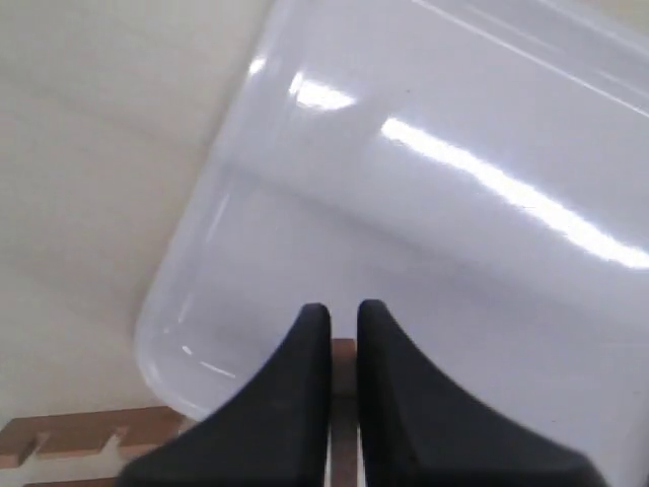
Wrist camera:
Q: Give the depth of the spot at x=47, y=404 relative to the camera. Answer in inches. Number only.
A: 8.2
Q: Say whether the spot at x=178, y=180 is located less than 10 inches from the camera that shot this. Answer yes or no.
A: yes
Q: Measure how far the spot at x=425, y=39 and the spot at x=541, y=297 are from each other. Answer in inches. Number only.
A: 4.2
